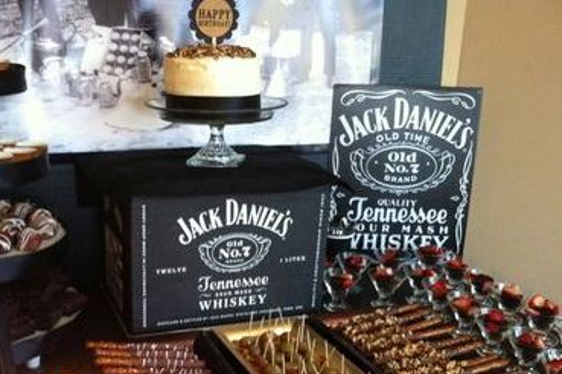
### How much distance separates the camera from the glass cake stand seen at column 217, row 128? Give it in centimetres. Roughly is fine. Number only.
202

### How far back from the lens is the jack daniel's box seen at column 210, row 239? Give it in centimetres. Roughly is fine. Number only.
186

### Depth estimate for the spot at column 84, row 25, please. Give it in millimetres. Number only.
2010

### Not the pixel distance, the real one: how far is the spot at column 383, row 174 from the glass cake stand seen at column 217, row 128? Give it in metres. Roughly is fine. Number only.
0.36

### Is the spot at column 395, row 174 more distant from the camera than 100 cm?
yes

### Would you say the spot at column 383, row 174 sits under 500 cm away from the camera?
yes

